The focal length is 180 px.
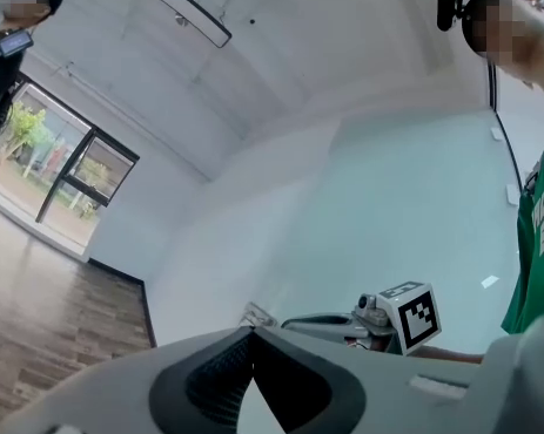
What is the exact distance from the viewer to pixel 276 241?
1.05 metres

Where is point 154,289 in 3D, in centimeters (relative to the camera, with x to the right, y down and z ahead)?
(-150.1, 90.0, 184.7)

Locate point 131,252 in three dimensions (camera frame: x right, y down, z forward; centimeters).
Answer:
(-212.6, 49.1, 215.3)

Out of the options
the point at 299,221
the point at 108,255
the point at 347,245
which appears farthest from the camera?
the point at 108,255

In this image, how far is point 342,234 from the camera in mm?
824

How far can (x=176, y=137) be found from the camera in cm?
241.8

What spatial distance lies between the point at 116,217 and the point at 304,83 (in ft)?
10.58

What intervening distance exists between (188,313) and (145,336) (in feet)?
2.60

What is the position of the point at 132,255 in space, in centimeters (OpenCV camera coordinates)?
(-211.6, 53.0, 216.2)

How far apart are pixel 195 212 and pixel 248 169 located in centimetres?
96.1

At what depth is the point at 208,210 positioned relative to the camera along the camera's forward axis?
2040 mm

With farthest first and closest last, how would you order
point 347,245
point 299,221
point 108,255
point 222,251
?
point 108,255, point 222,251, point 299,221, point 347,245

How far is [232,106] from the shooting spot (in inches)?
109.30

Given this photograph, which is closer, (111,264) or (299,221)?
(299,221)

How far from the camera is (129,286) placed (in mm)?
1992

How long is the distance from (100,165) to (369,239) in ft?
10.90

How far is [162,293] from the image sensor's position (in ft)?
5.32

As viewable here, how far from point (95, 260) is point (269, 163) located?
2.78 m

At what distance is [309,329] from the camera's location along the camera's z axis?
0.18m

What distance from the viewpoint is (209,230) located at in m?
1.71

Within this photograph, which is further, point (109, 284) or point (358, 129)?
point (109, 284)

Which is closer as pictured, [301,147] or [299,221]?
[299,221]

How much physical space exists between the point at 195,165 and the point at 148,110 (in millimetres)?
1122
